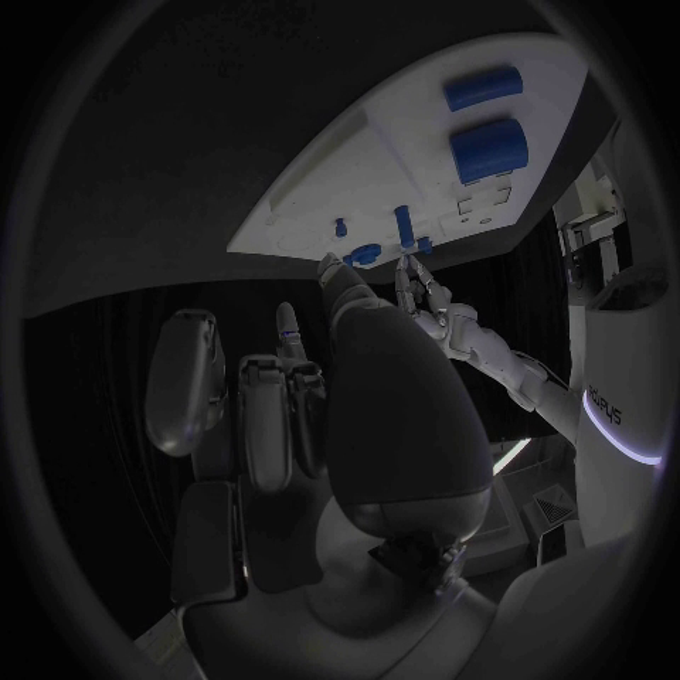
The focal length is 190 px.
Q1. How far back from the lens is point (255, 257), in centimetres? Return JSON.
A1. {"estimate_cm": 27.7}

Q2. Checking: how far is point (187, 172) from my camera right now, in centimetres? Return JSON.
A2. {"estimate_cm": 9.5}

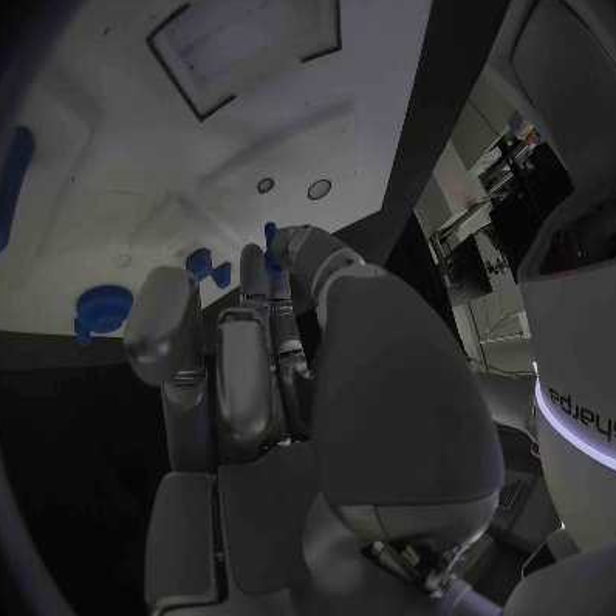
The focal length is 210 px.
Q3. How far back from the lens is point (483, 124), in centimetres? Return JSON.
A3. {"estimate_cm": 56.3}

Q4. Checking: how far is point (457, 262) from my camera right now, in centimetres? Return JSON.
A4. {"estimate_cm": 134.4}

